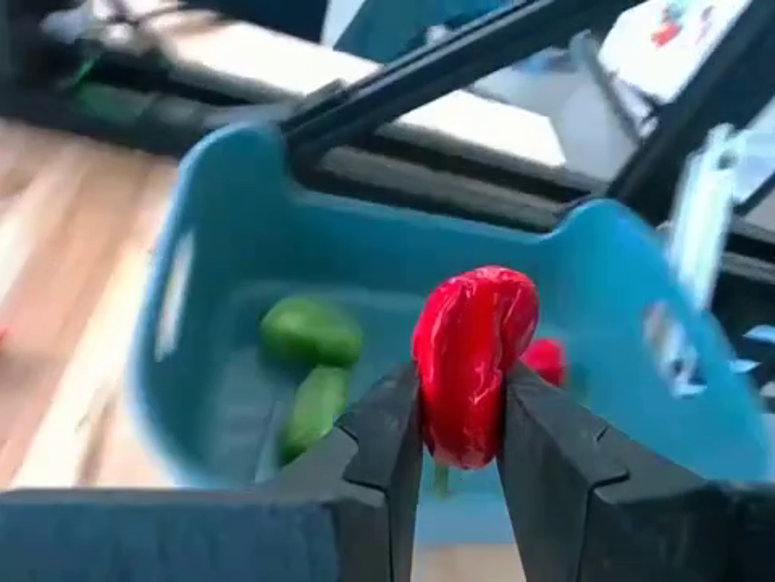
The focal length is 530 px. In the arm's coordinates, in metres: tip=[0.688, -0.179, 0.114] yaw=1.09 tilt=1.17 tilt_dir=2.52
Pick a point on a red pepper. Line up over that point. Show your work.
Red pepper: pixel (470, 362)
Going straight down, the gripper lands at: (461, 387)
Gap right in the image ~ -0.006 m
Gap up in the image ~ -0.008 m (as if seen from straight overhead; perspective puts the point's pixel above the landing spot)
Image right, in the arm's axes = (cos(yaw), sin(yaw)) = (cos(1.09), sin(1.09)) = (0.462, 0.887)
Image up, in the arm's axes = (-sin(yaw), cos(yaw)) = (-0.887, 0.462)
Move = gap right * image right + gap up * image up = -0.006 * (0.462, 0.887) + (-0.008) * (-0.887, 0.462) = (0.004, -0.009) m
Goal = tip + move = (0.688, -0.179) + (0.004, -0.009) = (0.692, -0.188) m
Length of the move = sqrt(0.004**2 + (-0.009)**2) = 0.010 m
Lined up before moving (within 0.02 m)? 0.010 < 0.02, so yes
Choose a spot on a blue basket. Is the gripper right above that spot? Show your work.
Blue basket: pixel (242, 243)
Going straight down, the gripper lands at: (461, 387)
Gap right in the image ~ -0.064 m
Gap up in the image ~ 0.108 m
Image right, in the arm's axes = (cos(yaw), sin(yaw)) = (cos(1.09), sin(1.09)) = (0.462, 0.887)
Image up, in the arm's axes = (-sin(yaw), cos(yaw)) = (-0.887, 0.462)
Move = gap right * image right + gap up * image up = -0.064 * (0.462, 0.887) + 0.108 * (-0.887, 0.462) = (-0.125, -0.007) m
Goal = tip + move = (0.688, -0.179) + (-0.125, -0.007) = (0.563, -0.186) m
Length of the move = sqrt((-0.125)**2 + (-0.007)**2) = 0.125 m
Lined up (within 0.02 m)? 0.125 >= 0.02, so no
